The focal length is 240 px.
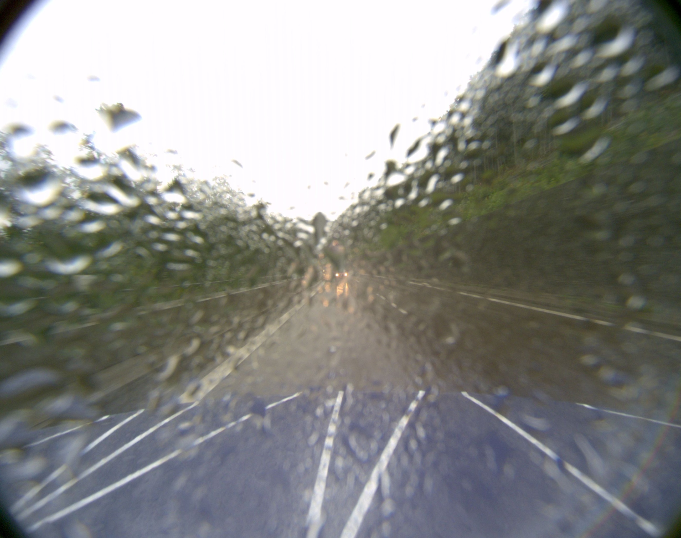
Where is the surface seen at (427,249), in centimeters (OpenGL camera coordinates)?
(847, 220, -2366)

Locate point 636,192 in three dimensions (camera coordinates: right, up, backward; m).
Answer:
(8.69, 2.35, -7.06)

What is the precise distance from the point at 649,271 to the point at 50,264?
18675mm

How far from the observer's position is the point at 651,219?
21.2 feet

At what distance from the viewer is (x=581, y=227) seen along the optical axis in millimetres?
8408

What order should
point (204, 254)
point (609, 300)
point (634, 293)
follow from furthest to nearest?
1. point (204, 254)
2. point (609, 300)
3. point (634, 293)

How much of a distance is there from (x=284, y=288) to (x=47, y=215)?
65.0 feet

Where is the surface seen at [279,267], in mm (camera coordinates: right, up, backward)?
(-8975, 675, -34413)

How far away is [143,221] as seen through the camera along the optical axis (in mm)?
21378

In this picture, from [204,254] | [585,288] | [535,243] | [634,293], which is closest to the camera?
[634,293]

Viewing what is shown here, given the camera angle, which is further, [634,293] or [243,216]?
[243,216]

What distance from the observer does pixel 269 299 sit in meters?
11.4

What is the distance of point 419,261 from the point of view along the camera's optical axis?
2471cm

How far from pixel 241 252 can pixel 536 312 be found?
923 inches

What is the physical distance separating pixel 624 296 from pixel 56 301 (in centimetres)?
1850

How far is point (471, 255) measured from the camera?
14975mm

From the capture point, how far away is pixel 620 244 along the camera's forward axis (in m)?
7.00

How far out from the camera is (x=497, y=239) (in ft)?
43.2

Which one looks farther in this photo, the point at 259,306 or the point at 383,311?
the point at 259,306

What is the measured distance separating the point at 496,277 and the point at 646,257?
233 inches

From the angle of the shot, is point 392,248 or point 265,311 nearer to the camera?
point 265,311

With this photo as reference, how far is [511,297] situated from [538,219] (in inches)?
142

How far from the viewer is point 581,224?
8426mm
